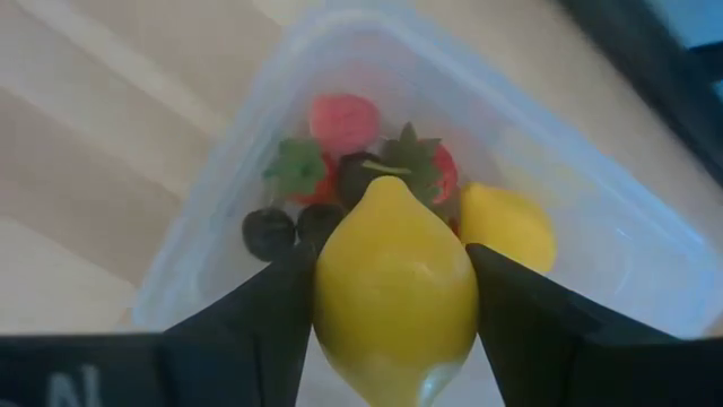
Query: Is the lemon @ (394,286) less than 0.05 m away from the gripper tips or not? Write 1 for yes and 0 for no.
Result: 1
